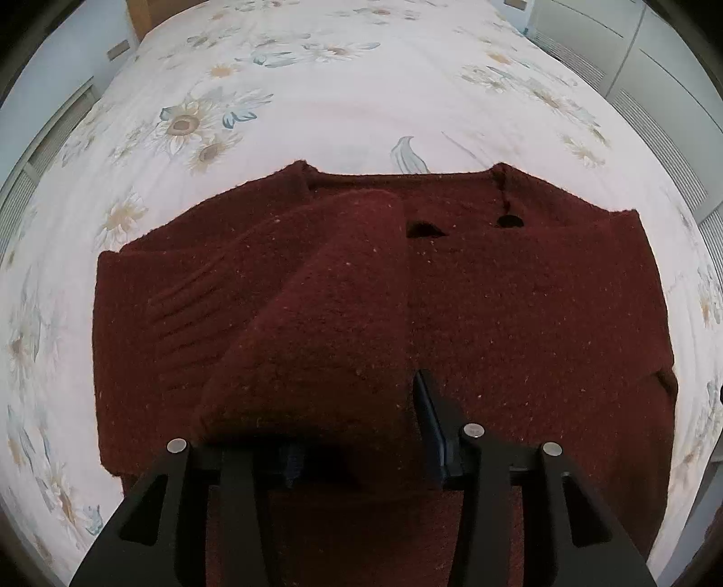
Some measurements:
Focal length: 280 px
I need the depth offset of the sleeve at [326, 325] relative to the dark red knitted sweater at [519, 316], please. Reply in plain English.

About -6.3 centimetres.

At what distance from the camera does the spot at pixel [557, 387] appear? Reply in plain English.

Around 13.5 centimetres.

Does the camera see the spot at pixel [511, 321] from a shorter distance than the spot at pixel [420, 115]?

Yes

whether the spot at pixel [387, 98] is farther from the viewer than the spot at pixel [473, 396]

Yes

